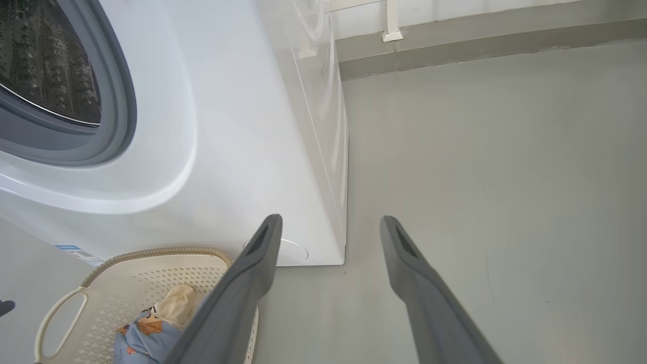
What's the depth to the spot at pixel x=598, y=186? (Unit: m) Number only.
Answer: 0.438
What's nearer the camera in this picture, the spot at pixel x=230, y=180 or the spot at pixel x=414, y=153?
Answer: spot at pixel x=230, y=180
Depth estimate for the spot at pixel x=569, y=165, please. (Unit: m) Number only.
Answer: 0.483
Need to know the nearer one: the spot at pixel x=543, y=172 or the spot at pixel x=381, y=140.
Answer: spot at pixel x=543, y=172
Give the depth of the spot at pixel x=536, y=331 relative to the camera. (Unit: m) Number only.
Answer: 0.324
